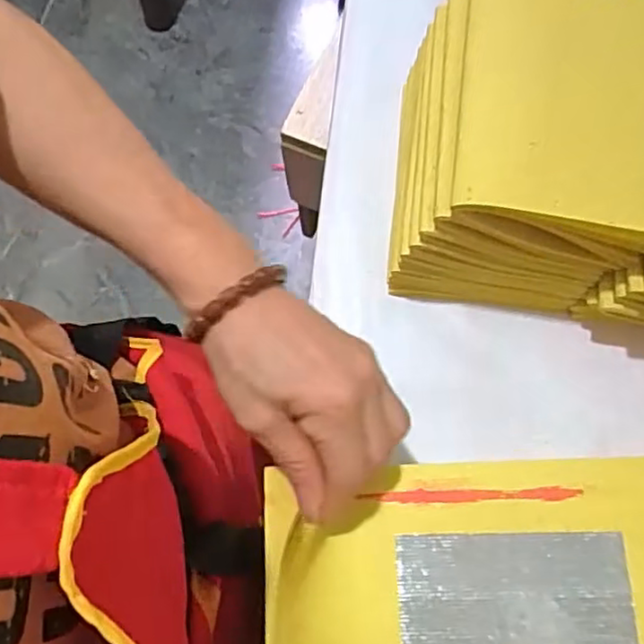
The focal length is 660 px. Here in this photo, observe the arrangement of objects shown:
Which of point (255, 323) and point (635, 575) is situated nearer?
point (255, 323)

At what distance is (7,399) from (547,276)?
325mm

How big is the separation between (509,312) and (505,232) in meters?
0.09

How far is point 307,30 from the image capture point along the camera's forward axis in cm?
163.1

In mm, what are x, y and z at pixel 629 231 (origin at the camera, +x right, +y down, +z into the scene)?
(154, -45, 340)

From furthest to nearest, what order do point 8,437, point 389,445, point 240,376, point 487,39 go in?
point 487,39 > point 389,445 > point 240,376 > point 8,437

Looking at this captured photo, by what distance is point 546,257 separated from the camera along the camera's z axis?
384 mm

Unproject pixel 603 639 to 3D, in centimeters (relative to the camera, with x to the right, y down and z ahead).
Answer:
(13.2, 15.0, 32.1)

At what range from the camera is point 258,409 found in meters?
0.28

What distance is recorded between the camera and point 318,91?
2.414 feet

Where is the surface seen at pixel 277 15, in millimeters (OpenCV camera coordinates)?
(-113, -773, 1667)

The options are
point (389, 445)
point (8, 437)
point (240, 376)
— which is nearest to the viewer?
point (8, 437)

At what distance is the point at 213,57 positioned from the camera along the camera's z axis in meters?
1.63

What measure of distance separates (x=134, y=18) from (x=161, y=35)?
0.09 m

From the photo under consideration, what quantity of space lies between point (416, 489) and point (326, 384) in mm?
98

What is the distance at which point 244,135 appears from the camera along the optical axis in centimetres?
153.3

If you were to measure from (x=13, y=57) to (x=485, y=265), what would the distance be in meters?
0.27

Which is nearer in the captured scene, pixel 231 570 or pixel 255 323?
pixel 255 323

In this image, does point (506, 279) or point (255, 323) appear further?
point (506, 279)

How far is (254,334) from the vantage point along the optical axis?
285 mm

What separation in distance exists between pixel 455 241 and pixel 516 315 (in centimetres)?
8.8

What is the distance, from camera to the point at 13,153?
0.29 meters

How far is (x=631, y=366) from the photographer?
17.00 inches
